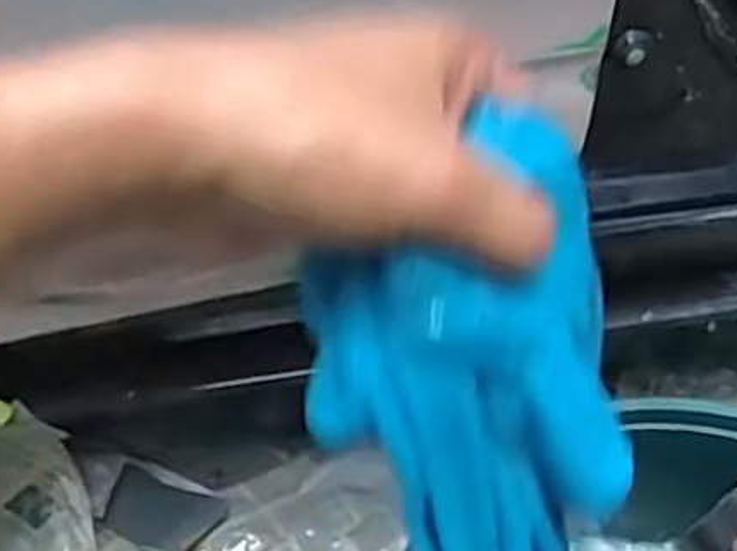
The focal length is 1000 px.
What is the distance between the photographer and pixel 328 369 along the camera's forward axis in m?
0.31

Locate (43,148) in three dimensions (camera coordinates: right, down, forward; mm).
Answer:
(-75, -29, 229)

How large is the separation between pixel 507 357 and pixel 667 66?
440 millimetres

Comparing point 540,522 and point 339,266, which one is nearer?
point 339,266

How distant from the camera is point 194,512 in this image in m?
0.84

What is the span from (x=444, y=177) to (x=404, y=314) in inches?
1.80

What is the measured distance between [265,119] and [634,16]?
18.15 inches

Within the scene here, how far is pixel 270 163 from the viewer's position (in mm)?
245

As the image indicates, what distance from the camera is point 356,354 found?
0.30 metres

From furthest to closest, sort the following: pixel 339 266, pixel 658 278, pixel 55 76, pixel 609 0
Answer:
pixel 658 278, pixel 609 0, pixel 339 266, pixel 55 76

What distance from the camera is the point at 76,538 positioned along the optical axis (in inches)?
31.33

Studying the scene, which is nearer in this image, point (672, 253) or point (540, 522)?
point (540, 522)

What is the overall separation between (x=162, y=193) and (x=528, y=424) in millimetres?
131

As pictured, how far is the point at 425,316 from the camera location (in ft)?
0.92

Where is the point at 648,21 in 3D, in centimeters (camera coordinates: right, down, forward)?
(17.7, -16.0, 64.6)

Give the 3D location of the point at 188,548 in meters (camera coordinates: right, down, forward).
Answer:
(-0.150, 0.227, 0.817)

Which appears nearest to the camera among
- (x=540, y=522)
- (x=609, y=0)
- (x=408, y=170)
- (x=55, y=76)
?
(x=55, y=76)

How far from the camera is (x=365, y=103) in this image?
255 mm

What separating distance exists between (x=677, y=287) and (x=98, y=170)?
638 millimetres

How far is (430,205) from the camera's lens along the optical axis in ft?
0.84

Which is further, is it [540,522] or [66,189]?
[540,522]

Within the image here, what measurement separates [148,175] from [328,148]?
0.145 ft

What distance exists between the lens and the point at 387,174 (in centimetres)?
25.3
